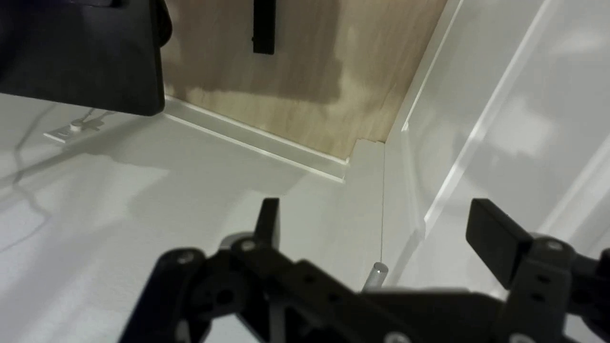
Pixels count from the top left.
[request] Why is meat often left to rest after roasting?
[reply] To help it keep its juices
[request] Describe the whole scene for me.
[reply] The view shows a corner of a room at a tilted angle, with pale walls, white trim and a light wood-look surface. Black gripper parts fill the lower edge, and a dark flat panel sticks in from the upper left. Shadows fall across the wall and the wood-look surface.
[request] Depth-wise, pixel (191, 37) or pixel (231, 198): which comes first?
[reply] pixel (231, 198)
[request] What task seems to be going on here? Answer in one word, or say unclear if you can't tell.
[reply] Unclear
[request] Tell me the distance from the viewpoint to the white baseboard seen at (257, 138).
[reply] 145.2 cm
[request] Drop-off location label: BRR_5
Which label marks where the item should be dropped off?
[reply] BRR_5
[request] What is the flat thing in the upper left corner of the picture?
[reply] It is a dark, flat panel with a rounded corner.
